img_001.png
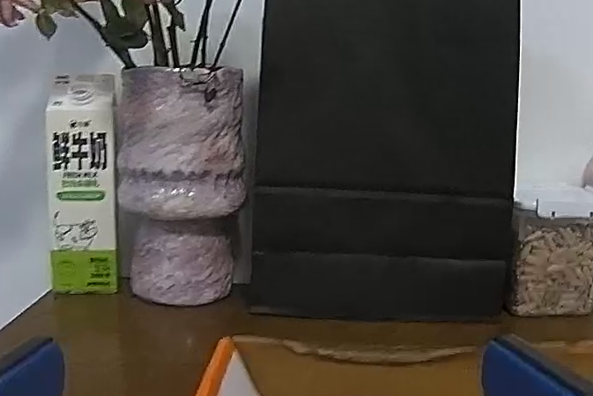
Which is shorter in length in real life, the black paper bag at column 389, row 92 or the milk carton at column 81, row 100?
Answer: milk carton
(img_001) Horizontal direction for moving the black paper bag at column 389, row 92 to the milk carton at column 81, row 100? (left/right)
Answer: left
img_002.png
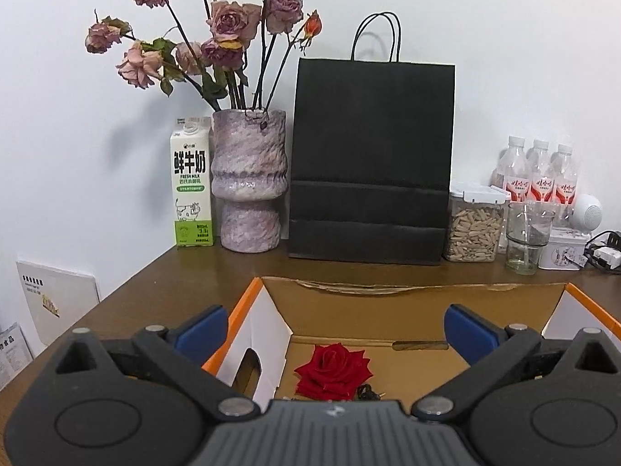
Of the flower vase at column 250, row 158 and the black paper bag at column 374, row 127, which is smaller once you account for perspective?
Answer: flower vase
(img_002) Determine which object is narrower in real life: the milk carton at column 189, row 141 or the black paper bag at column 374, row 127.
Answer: milk carton
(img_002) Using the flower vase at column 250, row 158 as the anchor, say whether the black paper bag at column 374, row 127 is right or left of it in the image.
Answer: right
